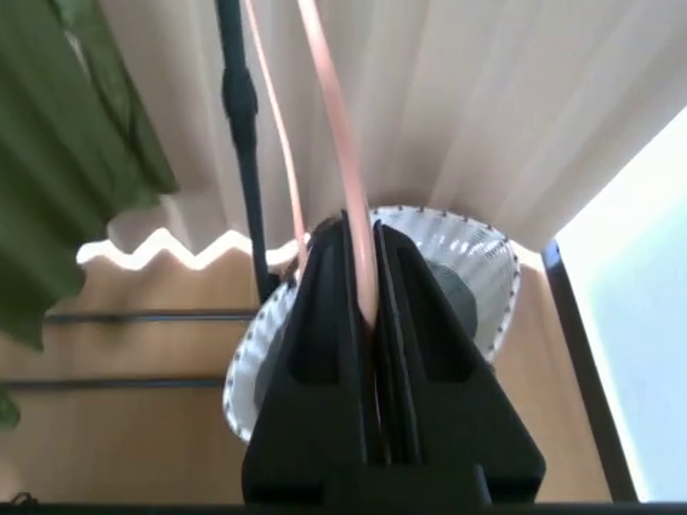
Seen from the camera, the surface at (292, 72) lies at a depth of 29.5 in.
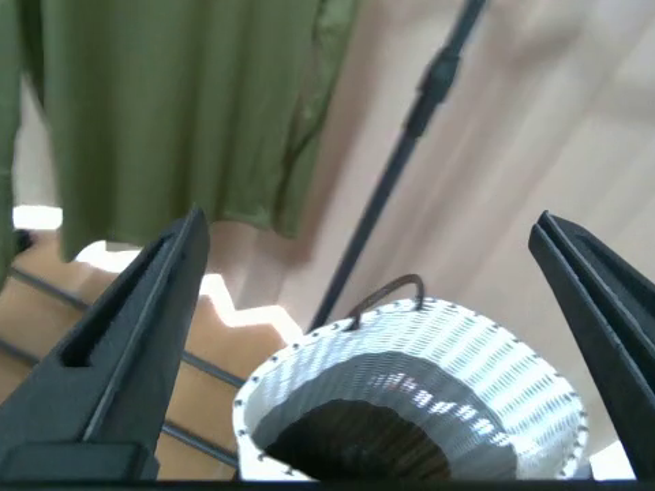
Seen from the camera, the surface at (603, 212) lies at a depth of 32.1 in.
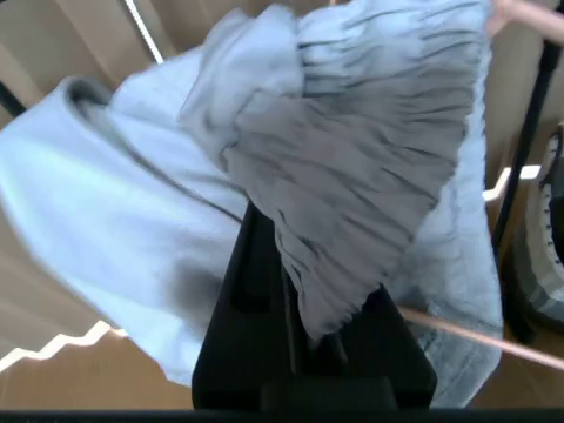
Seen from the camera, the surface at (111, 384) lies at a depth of 48.8 in.
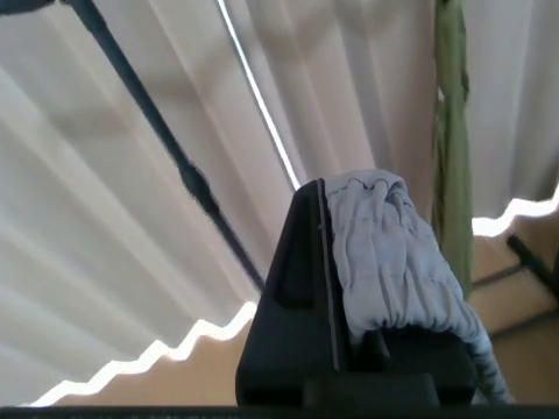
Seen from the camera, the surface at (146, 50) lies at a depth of 26.0 in.
